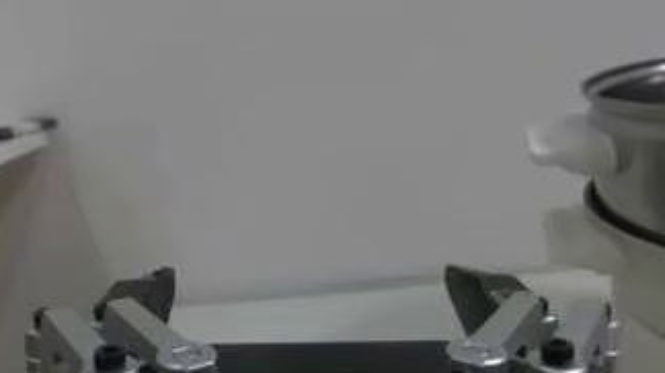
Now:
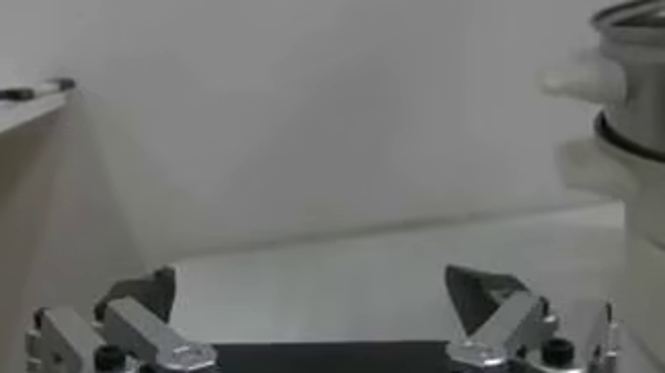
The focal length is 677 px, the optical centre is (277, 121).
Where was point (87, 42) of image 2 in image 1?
[71, 82]
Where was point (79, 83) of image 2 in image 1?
[60, 122]
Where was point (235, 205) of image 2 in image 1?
[215, 255]
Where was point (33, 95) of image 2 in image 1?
[12, 134]
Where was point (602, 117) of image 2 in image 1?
[591, 187]
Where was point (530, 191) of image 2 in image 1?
[518, 252]
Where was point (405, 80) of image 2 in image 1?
[393, 134]
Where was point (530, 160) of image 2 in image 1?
[518, 220]
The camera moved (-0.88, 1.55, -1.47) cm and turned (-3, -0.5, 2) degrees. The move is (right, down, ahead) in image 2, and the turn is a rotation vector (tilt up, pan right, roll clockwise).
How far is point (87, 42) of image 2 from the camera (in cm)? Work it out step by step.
In image 1: (71, 82)
Lens distortion: small
Corrected for the turn = (71, 82) rotated by (3, 0.5, -2) degrees = (75, 54)
Disparity in x = 75 − 87 = -12 px
Pixels from centre = 75 − 277 = -202 px
Depth = (focal length × move right − pixels from centre × move ahead) / disparity = (677 × (-0.88) − (-202) × (-1.47)) / (-12) = (-595.76 − 296.94) / (-12) = -892.7 / (-12) = 74.4 cm
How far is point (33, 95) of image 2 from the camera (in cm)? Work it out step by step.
In image 1: (12, 134)
Lens distortion: small
Corrected for the turn = (12, 134) rotated by (3, 0.5, -2) degrees = (19, 108)
Disparity in x = 19 − 33 = -14 px
Pixels from centre = 19 − 277 = -258 px
Depth = (focal length × move right − pixels from centre × move ahead) / disparity = (677 × (-0.88) − (-258) × (-1.47)) / (-14) = (-595.76 − 379.26) / (-14) = -975.02 / (-14) = 69.6 cm
